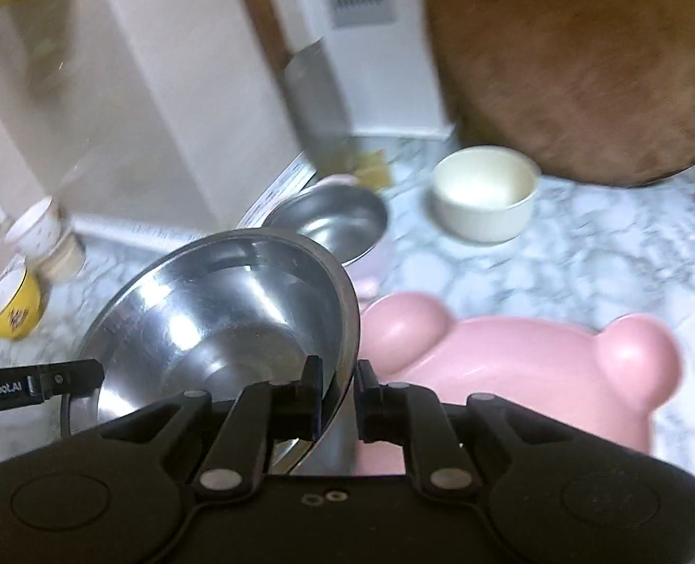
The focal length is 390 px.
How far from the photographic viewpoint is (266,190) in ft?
1.344

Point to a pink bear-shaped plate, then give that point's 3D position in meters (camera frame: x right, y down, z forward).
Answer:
(519, 365), at (0.121, 0.059, 0.251)

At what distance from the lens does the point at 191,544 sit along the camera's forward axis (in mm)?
41

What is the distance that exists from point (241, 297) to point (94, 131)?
0.967 ft

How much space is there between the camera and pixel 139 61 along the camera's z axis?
0.235 metres

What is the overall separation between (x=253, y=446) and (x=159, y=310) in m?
0.170

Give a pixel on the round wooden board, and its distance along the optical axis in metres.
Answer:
[588, 50], 0.288 metres

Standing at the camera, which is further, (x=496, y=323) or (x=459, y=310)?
(x=459, y=310)

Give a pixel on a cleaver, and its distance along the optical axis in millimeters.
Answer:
[315, 97], 413 millimeters

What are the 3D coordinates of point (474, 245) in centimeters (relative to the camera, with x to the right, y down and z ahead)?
(13.3, -3.8, 39.2)

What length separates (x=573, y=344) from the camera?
23.3cm

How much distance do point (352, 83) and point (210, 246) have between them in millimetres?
344

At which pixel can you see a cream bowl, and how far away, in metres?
[485, 192], 0.428 metres

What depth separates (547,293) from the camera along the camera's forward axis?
331 millimetres

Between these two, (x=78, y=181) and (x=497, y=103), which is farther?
(x=78, y=181)

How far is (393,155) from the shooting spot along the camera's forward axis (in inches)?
19.44

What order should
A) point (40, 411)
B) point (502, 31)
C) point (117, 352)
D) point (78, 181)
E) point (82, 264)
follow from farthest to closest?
point (82, 264) > point (78, 181) > point (40, 411) > point (502, 31) > point (117, 352)

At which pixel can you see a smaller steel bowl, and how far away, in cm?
(330, 223), 40.2 cm

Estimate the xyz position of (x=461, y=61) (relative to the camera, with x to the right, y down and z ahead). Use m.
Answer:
(0.124, -0.236, 0.360)

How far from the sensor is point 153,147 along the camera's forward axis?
1.015 feet

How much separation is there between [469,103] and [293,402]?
41.1 cm

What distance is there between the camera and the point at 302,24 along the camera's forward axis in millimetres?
392
